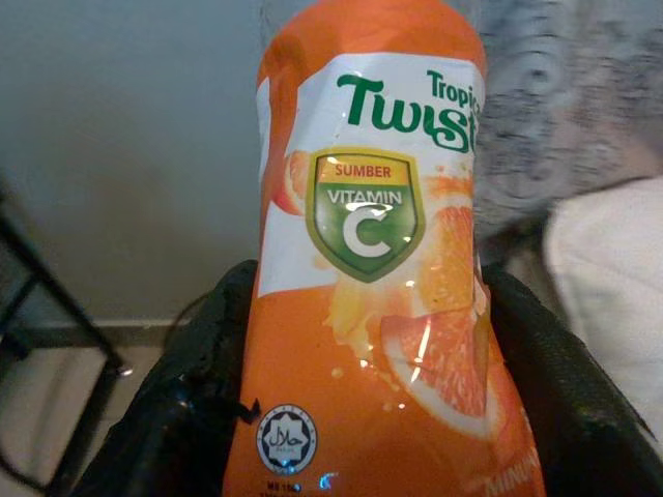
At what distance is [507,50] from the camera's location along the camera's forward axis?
350mm

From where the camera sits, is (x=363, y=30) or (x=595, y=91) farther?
(x=595, y=91)

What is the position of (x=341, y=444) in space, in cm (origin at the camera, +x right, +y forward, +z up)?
(0.2, 6.0, -2.8)

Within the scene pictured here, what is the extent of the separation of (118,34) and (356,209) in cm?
58.7

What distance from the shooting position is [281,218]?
0.238 feet

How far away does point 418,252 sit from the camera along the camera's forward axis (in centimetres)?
6.8

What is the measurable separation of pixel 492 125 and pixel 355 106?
34.8 cm

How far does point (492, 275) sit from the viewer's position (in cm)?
8.7

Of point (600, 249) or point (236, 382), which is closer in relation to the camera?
point (236, 382)

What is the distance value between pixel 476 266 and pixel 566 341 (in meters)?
0.019

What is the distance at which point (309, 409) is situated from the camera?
61mm

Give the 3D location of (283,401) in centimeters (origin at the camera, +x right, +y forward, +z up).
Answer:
(-0.7, 6.1, -2.2)

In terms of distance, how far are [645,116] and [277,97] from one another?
44.9 centimetres

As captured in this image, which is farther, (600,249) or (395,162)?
(600,249)

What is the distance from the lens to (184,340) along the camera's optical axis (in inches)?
2.70

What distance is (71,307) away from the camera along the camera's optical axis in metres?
0.861

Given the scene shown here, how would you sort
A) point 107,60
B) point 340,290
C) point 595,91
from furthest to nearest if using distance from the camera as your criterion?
point 107,60 > point 595,91 > point 340,290

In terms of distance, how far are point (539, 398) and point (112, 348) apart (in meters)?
1.045

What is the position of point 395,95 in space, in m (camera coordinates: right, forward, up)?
(0.011, 0.074, 0.027)

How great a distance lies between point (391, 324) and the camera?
0.064 metres

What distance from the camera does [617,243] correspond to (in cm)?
37.0

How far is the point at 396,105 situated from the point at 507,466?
6.0cm

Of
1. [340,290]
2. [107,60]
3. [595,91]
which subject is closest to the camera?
[340,290]
